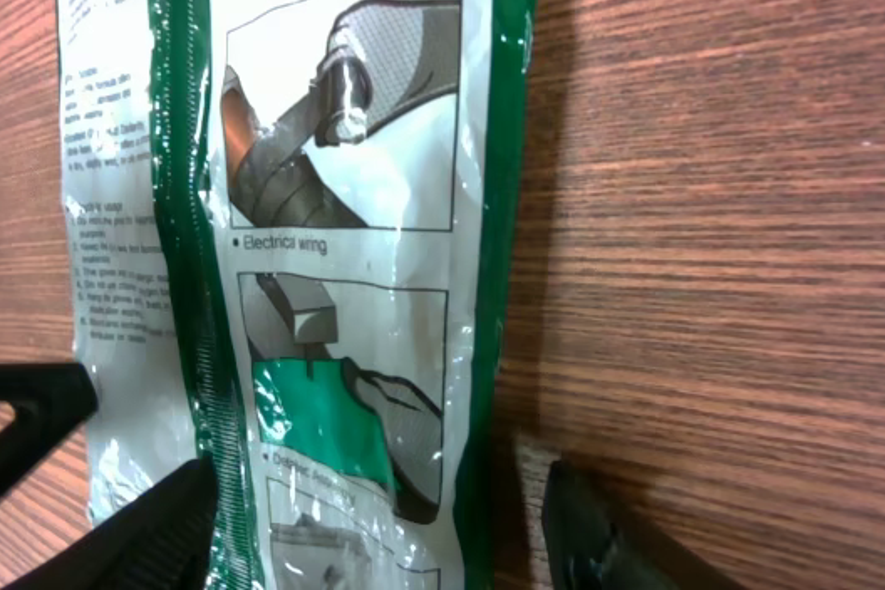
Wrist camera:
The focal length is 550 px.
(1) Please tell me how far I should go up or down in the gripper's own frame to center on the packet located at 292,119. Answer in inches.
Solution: Shift 2.3 inches up.
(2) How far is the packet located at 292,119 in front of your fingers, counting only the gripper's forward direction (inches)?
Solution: That'd be 0.8 inches.
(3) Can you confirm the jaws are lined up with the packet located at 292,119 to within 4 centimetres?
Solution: no
